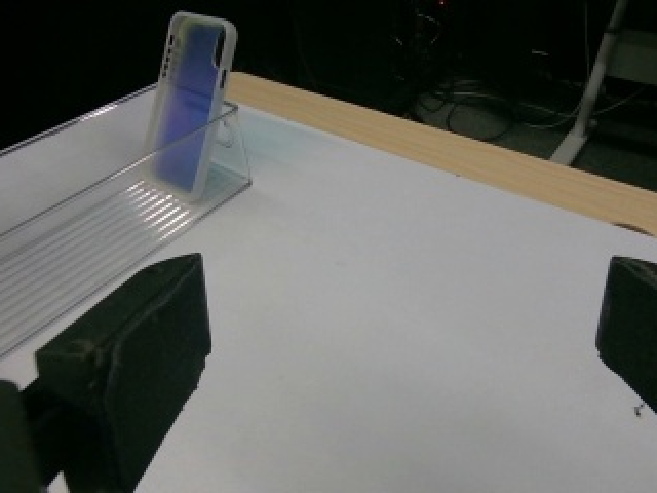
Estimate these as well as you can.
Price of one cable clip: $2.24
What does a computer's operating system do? It manages the computer's hardware and lets other programs run on it.
What is the depth value of the case at 189,97 (m)? 0.38
how far away is the spot at 81,266 from the camera in this shot
[m] 0.34
Looking at this photo, what's the depth of the spot at 44,163 (m)? 0.45
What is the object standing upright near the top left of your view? A phone case
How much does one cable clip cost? One cable clip costs $2.24.
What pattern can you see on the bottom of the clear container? It has a pattern of parallel ridges or lines.
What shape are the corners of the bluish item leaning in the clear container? Its corners are rounded.
